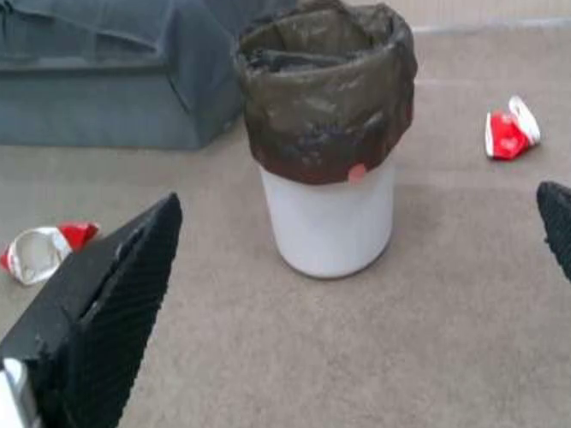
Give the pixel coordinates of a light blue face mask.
I can't answer that: there isn't a light blue face mask in the photo.
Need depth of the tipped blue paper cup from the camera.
There isn't a tipped blue paper cup in this view.
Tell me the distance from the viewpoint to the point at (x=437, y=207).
The depth is 76.7 centimetres.
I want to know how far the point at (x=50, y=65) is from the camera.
I'd estimate 114.1 centimetres.
